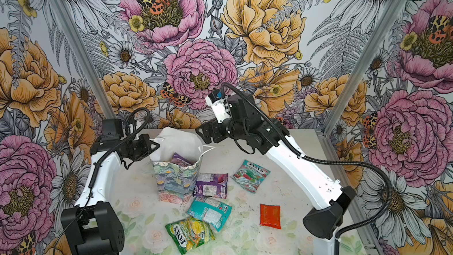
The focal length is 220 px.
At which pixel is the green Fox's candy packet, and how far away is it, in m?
(191, 230), 0.845 m
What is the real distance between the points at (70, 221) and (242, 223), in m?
0.635
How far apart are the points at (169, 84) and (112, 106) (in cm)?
33.8
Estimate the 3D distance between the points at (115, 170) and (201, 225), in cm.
43.2
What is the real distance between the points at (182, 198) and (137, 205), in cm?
20.0
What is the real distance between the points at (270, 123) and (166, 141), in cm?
53.7
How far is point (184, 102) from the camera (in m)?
1.132
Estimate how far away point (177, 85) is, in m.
1.057
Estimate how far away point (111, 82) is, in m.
1.043
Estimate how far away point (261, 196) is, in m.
0.976
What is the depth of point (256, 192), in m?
0.985
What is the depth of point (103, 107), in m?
1.107
